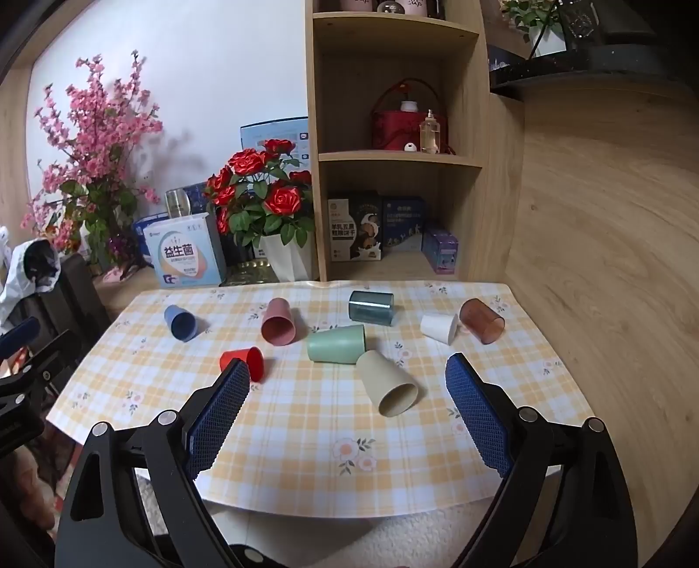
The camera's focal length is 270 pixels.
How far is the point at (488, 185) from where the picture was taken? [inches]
22.5
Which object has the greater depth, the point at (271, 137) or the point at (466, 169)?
point at (271, 137)
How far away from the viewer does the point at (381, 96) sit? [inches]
27.2
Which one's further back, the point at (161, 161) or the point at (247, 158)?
point at (161, 161)
